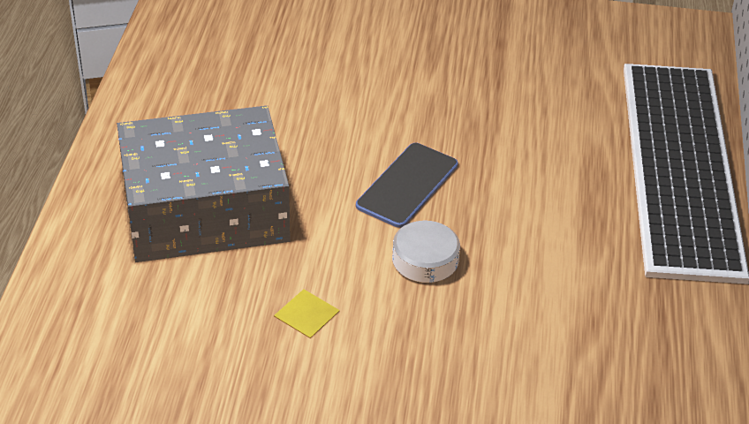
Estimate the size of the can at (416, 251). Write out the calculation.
Actual size ≈ 8.3 cm
Endpoints: (393, 251), (459, 251)
Size in the image = 459 - 393 = 66 px
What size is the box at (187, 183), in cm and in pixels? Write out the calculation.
Actual size ≈ 19.9 cm
Endpoints: (125, 192), (285, 171)
Size in the image = sqrt((285 - 125)^2 + (192 - 171)^2) = 161 px
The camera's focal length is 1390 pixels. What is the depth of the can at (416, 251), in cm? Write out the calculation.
Distance from the camera = focal length * actual size / size in the image = 1390 * 8.3 / 66 = 174.8 cm
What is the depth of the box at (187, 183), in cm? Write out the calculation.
Distance from the camera = focal length * actual size / size in the image = 1390 * 19.9 / 161 = 171.8 cm
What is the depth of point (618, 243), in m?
1.817
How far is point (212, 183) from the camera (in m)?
1.731
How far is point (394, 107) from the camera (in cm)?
200.8
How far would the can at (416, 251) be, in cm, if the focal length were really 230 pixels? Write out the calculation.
Distance from the camera = focal length * actual size / size in the image = 230 * 8.3 / 66 = 28.9 cm
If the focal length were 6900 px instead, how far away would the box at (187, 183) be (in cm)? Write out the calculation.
Distance from the camera = focal length * actual size / size in the image = 6900 * 19.9 / 161 = 852.9 cm
